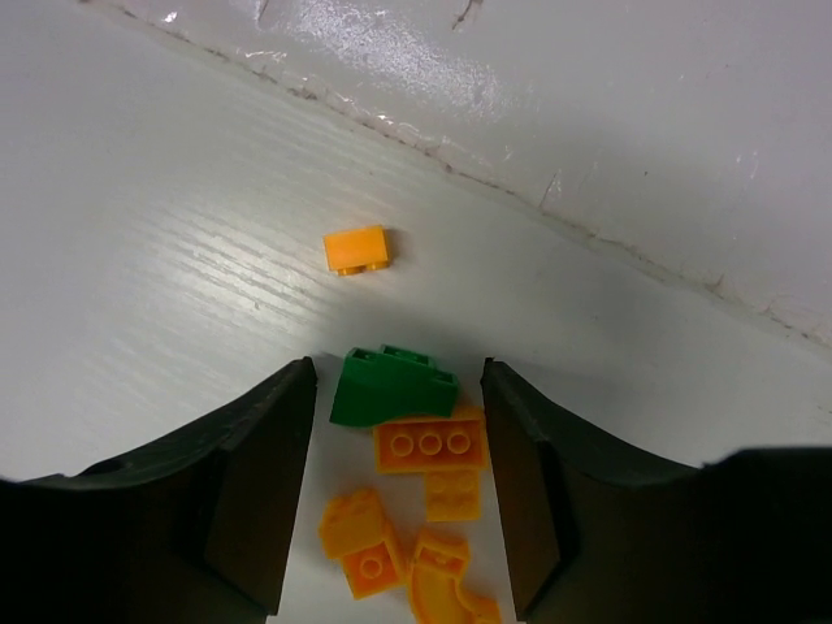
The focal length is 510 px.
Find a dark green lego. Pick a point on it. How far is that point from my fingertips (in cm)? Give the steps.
Where the fingertips would meet: at (397, 376), depth ≈ 14.9 cm
Dark green lego: at (394, 382), depth ≈ 13.9 cm
Ahead = object depth - fingertip depth = 13.9 - 14.9 = -1.0 cm
Right of the fingertips ≈ 0.0 cm
Down from the fingertips ≈ 0.1 cm
Distance = √(ahead² + right² + down²) = √((-1.0)² + 0.0² + 0.1²) = 1.0 cm
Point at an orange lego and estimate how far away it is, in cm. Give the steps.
Position in the image: (354, 250)
Opposite edges: (326, 257), (385, 245)
Size in the image = √((385 - 326)² + (257 - 245)²) = 60 px
Real size ≈ 1.6 cm
Distance from the camera = focal length × real size / size in the image = 510 × 1.6 / 60 = 13.6 cm
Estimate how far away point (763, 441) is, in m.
0.151
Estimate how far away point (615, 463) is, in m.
0.076
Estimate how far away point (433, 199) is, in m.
0.148
